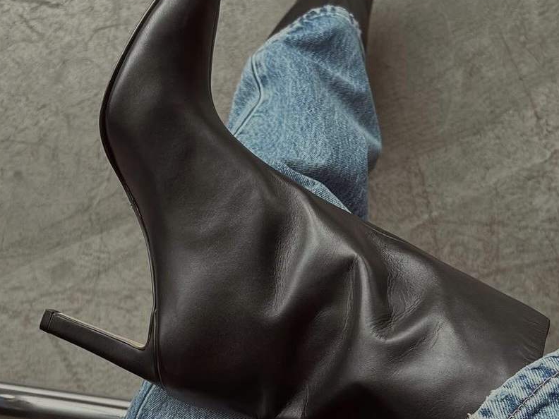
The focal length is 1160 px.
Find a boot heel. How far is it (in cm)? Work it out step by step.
Position in the image: (101, 343)
Opposite edges: (41, 317), (154, 366)
Apparent size = √((154 − 41)² + (366 − 317)²) = 123 px
Real size ≈ 7.7 cm
Distance = focal length × real size ÷ apparent size = 1160 × 7.7 ÷ 123 = 72.6 cm
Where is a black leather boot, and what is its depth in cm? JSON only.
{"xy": [281, 268], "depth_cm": 69.9}
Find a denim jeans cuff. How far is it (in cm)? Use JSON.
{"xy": [511, 413], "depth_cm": 60.3}
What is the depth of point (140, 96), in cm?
73.7
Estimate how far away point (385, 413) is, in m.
0.660
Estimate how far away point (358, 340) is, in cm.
67.1
